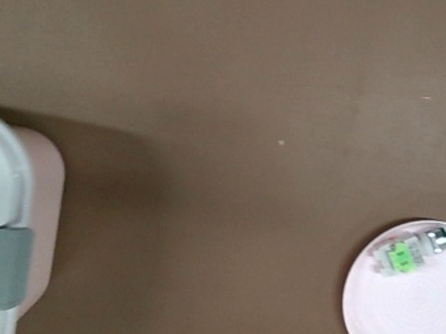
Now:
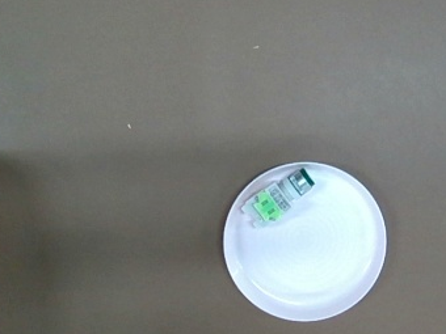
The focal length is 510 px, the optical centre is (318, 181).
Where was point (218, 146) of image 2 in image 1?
[362, 184]
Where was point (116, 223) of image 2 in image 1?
[239, 235]
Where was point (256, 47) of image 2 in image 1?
[426, 98]
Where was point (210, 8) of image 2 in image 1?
[393, 49]
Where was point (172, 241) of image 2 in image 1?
[290, 267]
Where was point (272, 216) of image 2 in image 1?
[403, 268]
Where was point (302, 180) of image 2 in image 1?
[441, 239]
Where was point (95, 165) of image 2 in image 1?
[235, 173]
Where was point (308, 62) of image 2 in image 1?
out of view
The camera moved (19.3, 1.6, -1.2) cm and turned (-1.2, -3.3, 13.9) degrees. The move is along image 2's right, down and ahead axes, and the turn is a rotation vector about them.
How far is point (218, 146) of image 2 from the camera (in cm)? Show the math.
In image 1: (362, 184)
Lens distortion: small
With the camera's turn undone = (362, 184) rotated by (1.2, 3.3, -13.9) degrees = (390, 159)
Disparity in x = 390 − 218 = 172 px
Pixels from centre = 390 − 318 = 72 px
Depth = (focal length × move right − pixels from centre × move ahead) / disparity = (510 × 19.3 − 72 × (-1.2)) / 172 = (9843 − (-86.4)) / 172 = 9929.4 / 172 = 57.7 cm
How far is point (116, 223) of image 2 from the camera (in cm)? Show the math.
In image 1: (239, 235)
Lens distortion: small
With the camera's turn undone = (239, 235) rotated by (1.2, 3.3, -13.9) degrees = (283, 238)
Disparity in x = 283 − 116 = 167 px
Pixels from centre = 283 − 318 = -35 px
Depth = (focal length × move right − pixels from centre × move ahead) / disparity = (510 × 19.3 − (-35) × (-1.2)) / 167 = (9843 − 42) / 167 = 9801 / 167 = 58.7 cm
